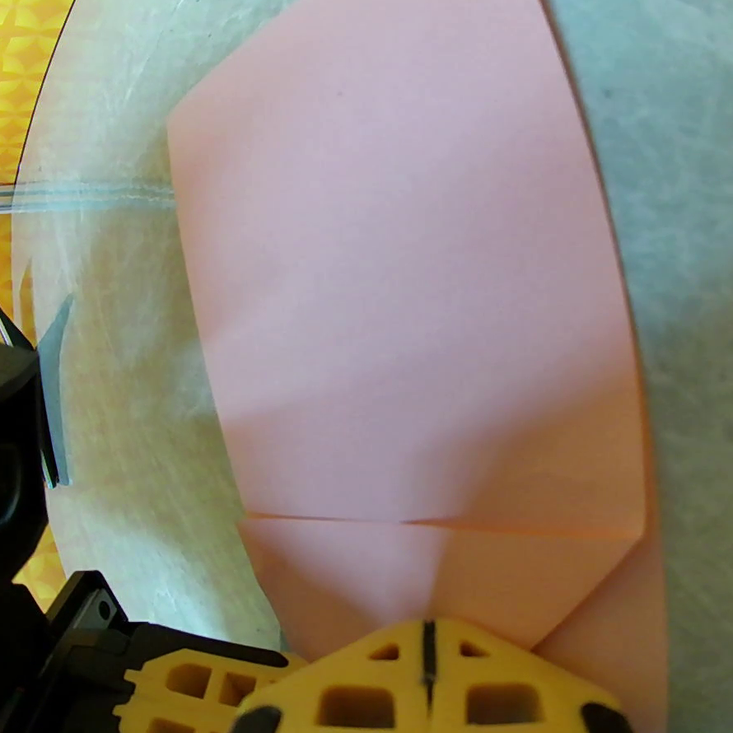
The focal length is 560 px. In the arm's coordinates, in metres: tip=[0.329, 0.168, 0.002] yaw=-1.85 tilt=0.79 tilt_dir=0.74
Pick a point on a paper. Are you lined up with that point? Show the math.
Paper: at (409, 300)
Spot straight below the gripper: (439, 623)
Gap right in the picture ≈ -0.005 m
Gap up in the picture ≈ 0.057 m
Picture right, in the arm's axes = (cos(yaw), sin(yaw)) = (cos(-1.85), sin(-1.85)) = (-0.276, -0.961)
Picture up, in the arm's axes = (-sin(yaw), cos(yaw)) = (0.961, -0.276)
Move = gap right · picture right + gap up · picture up = -0.005 · (-0.276, -0.961) + 0.057 · (0.961, -0.276) = (0.056, -0.011) m
Target = tip + move = (0.329, 0.168) + (0.056, -0.011) = (0.385, 0.157) m
Length of the move = √(0.056² + (-0.011)²) = 0.057 m
Lined up (within 0.02 m)? 0.057 ≥ 0.02, so no
